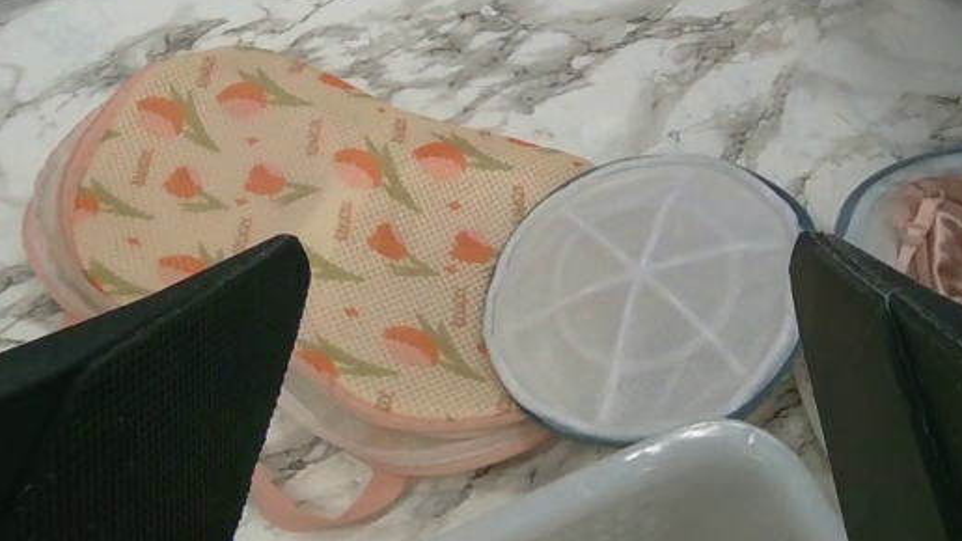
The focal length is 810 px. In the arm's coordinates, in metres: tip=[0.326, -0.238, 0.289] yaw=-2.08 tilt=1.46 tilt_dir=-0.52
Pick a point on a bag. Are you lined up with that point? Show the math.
Bag: pixel (235, 150)
Where the gripper would land, going straight down: (537, 511)
Gap right in the image ≈ -0.169 m
Gap up in the image ≈ 0.178 m
Image right, in the arm's axes = (cos(yaw), sin(yaw)) = (cos(-2.08), sin(-2.08)) = (-0.487, -0.873)
Image up, in the arm's axes = (-sin(yaw), cos(yaw)) = (0.873, -0.487)
Move = gap right × image right + gap up × image up = -0.169 × (-0.487, -0.873) + 0.178 × (0.873, -0.487) = (0.238, 0.061) m
Target = tip + move = (0.326, -0.238) + (0.238, 0.061) = (0.564, -0.177) m
Distance to move = √(0.238² + 0.061²) = 0.246 m
Lined up (within 0.02 m)? 0.246 ≥ 0.02, so no
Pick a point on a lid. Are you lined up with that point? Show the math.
Lid: pixel (642, 334)
Where the gripper would land, going straight down: (537, 511)
Gap right in the image ≈ 0.046 m
Gap up in the image ≈ 0.066 m
Image right, in the arm's axes = (cos(yaw), sin(yaw)) = (cos(-2.08), sin(-2.08)) = (-0.487, -0.873)
Image up, in the arm's axes = (-sin(yaw), cos(yaw)) = (0.873, -0.487)
Move = gap right × image right + gap up × image up = 0.046 × (-0.487, -0.873) + 0.066 × (0.873, -0.487) = (0.035, -0.072) m
Target = tip + move = (0.326, -0.238) + (0.035, -0.072) = (0.361, -0.310) m
Distance to move = √(0.035² + (-0.072)²) = 0.080 m
Lined up (within 0.02 m)? 0.080 ≥ 0.02, so no
